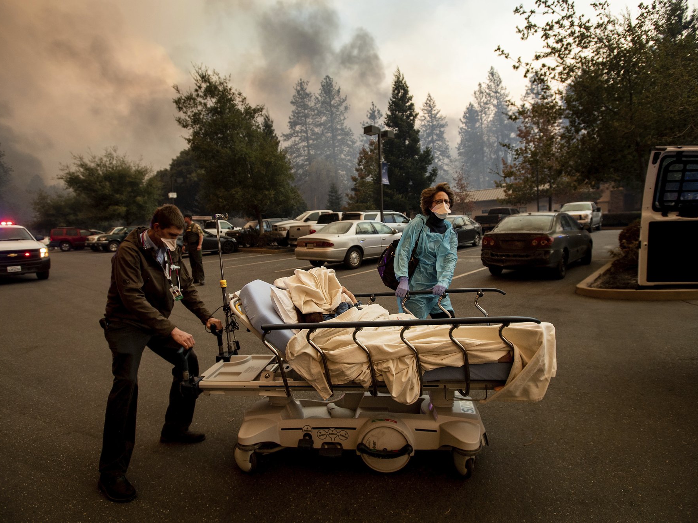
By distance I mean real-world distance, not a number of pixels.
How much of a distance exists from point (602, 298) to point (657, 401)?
4578mm

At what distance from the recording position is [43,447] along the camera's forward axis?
335cm

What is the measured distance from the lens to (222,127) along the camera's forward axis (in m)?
22.7

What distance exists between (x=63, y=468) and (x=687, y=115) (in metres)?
12.2

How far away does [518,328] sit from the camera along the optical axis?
2.45 meters

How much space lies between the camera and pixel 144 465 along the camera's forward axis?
9.96 feet

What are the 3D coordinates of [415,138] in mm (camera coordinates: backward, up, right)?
(-39316, 11774, 6402)

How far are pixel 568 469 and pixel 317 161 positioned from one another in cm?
7707

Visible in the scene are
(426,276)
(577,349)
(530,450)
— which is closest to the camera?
(530,450)

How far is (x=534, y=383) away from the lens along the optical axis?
7.84ft

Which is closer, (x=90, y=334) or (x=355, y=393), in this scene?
(x=355, y=393)

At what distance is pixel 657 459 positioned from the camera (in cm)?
281

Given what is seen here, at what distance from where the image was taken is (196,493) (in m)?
2.70

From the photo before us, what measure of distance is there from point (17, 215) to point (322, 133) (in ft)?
159

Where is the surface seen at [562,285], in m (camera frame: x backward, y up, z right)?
(-9.13, -0.53, 4.78)

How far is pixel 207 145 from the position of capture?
22.6 m

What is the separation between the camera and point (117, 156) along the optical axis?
1375 inches

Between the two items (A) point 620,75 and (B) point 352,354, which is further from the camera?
(A) point 620,75

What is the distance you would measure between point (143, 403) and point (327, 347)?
2488 millimetres

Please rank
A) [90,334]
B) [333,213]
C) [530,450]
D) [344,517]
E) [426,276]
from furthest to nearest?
[333,213] > [90,334] > [426,276] > [530,450] > [344,517]

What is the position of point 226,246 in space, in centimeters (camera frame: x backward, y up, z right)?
(-2151, 75, -634)

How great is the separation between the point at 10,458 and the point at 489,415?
383 cm

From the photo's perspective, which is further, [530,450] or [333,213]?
[333,213]
